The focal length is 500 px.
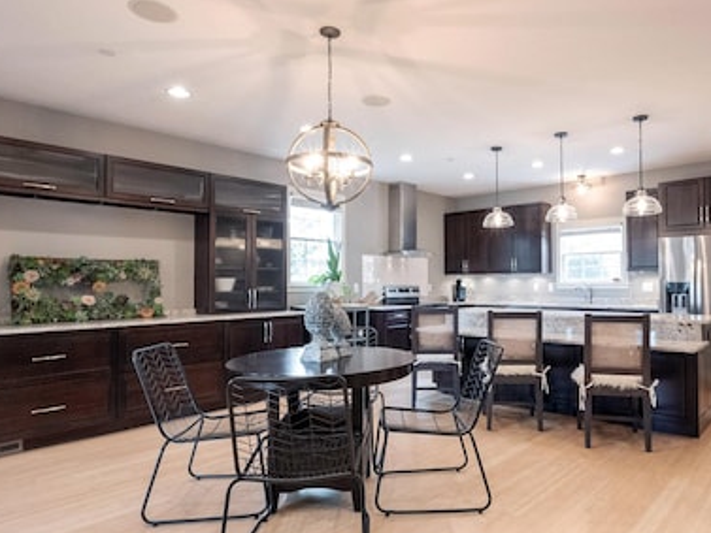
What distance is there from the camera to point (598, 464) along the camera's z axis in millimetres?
3134

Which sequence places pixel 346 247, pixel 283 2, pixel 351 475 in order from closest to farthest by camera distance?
1. pixel 351 475
2. pixel 283 2
3. pixel 346 247

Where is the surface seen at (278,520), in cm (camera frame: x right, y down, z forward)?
(-38, 134, 267)

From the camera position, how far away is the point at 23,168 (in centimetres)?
439

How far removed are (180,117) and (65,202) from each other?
49.2 inches

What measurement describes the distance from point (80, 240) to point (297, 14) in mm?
3173

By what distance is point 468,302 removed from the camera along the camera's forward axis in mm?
7898

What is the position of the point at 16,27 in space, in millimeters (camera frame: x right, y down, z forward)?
(-1923, -1383, 3241)

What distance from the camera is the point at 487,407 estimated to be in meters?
4.14

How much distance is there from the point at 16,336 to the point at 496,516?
3.61 m

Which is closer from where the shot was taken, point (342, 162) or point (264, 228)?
point (342, 162)

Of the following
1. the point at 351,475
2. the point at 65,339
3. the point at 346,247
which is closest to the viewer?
the point at 351,475

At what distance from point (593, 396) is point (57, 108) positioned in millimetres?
5051

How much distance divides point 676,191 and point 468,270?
3.27m

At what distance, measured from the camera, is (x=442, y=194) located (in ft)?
27.2

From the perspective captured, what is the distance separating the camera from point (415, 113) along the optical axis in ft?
14.4

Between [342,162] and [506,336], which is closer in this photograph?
[342,162]

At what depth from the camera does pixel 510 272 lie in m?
7.39

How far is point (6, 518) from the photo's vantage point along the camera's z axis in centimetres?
291

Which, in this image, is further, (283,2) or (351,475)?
(283,2)

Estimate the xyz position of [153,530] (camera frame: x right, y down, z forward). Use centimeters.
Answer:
(-99, 134, 266)

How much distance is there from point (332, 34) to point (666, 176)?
5.11 metres

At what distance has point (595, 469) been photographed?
9.98ft
